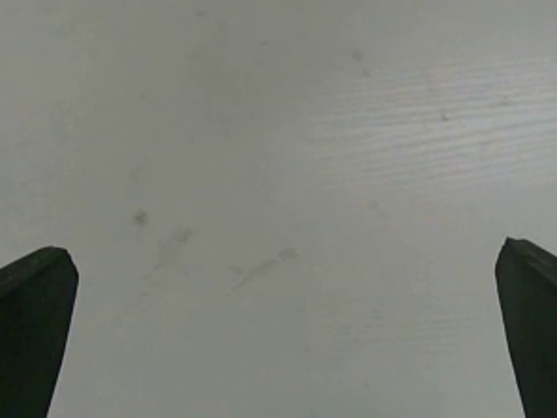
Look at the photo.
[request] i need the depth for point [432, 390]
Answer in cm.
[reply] 43.3
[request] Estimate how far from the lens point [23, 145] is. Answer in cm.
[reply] 49.7
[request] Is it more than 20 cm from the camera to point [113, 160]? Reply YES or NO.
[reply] YES
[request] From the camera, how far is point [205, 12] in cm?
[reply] 47.7
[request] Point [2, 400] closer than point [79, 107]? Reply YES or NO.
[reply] YES
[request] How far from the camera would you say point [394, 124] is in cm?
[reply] 44.7
